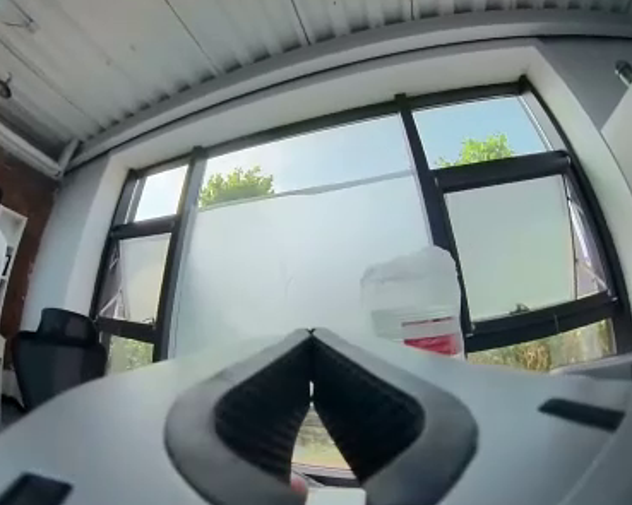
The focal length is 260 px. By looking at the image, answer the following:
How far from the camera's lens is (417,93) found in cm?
144.4

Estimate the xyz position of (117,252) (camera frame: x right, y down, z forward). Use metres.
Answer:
(-1.764, 0.064, 1.968)

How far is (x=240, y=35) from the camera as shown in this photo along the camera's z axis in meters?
1.234

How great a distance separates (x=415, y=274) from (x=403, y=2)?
5.285 ft

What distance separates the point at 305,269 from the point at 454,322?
915 millimetres

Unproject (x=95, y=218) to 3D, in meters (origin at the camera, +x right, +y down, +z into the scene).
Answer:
(-1.915, -0.220, 1.803)

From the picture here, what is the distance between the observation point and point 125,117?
5.902 feet

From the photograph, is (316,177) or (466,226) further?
(316,177)

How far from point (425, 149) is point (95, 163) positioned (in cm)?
296.6

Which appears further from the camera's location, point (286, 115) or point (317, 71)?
point (286, 115)

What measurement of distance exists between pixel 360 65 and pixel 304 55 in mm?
373

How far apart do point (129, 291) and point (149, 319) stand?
0.388 m

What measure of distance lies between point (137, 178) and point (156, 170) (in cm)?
28.5

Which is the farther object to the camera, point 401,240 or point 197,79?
point 197,79

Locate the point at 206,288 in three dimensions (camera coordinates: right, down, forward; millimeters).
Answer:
(-694, 245, 1587)

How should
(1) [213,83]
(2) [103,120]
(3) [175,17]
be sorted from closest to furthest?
(3) [175,17]
(1) [213,83]
(2) [103,120]

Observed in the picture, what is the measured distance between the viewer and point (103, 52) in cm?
114.3

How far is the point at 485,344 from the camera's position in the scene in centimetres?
103.9

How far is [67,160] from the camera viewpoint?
1941 millimetres

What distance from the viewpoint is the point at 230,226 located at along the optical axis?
1.665m

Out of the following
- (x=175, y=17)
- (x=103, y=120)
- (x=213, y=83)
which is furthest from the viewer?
(x=103, y=120)

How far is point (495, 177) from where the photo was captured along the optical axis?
1191mm

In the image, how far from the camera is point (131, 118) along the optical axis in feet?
5.818
